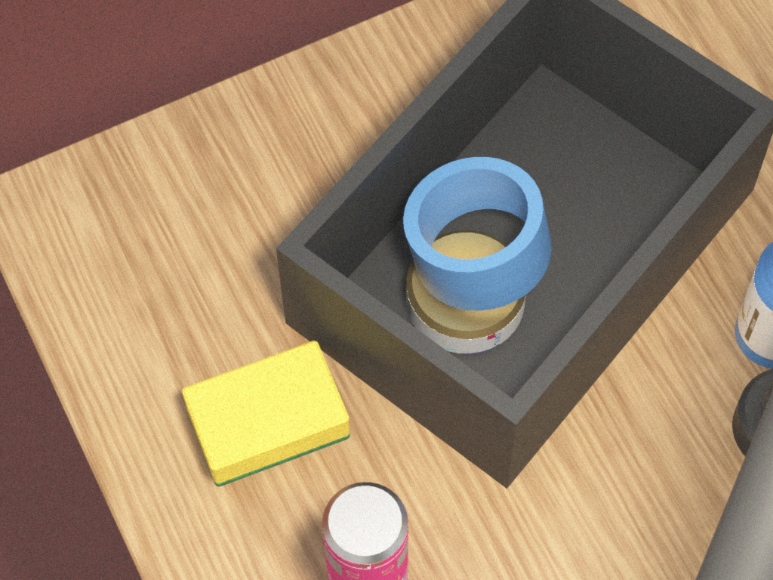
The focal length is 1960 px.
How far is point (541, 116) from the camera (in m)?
1.47
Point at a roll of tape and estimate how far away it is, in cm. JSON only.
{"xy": [461, 198], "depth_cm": 138.3}
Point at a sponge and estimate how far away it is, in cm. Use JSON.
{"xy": [266, 413], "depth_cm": 133.6}
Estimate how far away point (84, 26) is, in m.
2.33
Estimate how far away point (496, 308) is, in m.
1.37
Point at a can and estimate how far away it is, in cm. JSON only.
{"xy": [365, 534], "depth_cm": 119.7}
